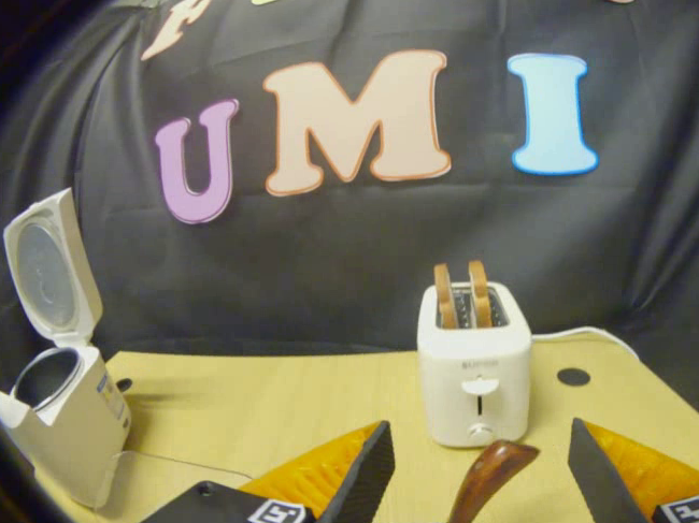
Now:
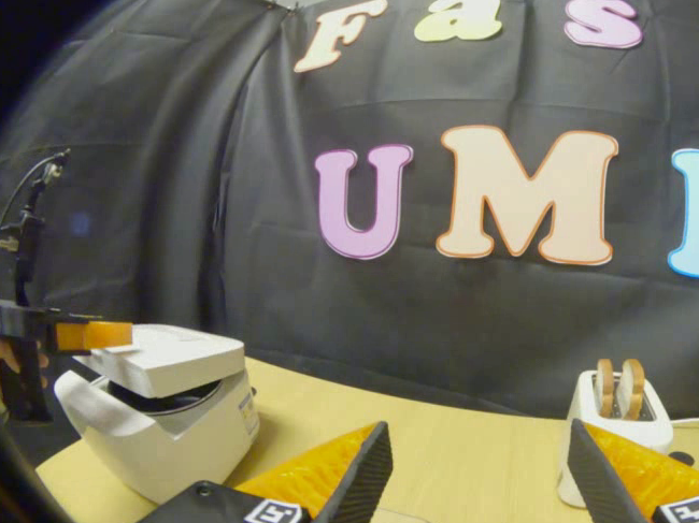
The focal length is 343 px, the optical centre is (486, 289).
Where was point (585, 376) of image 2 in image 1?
[429, 291]
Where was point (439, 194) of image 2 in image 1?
[265, 138]
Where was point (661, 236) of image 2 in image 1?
[503, 138]
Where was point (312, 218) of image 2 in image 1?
[156, 194]
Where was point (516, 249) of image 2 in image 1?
[347, 174]
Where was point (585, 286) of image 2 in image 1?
[428, 201]
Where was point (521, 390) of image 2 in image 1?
[383, 325]
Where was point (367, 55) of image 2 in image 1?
[205, 28]
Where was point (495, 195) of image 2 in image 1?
[318, 125]
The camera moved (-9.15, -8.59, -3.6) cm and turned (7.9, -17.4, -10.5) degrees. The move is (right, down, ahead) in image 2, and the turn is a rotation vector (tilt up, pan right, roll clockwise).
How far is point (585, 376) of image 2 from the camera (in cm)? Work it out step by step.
In image 1: (429, 291)
Lens distortion: too large to triangulate
Depth by eye: about 49.5 cm
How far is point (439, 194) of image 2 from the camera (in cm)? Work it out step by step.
In image 1: (265, 138)
Lens distortion: too large to triangulate
Depth by eye: about 66.7 cm
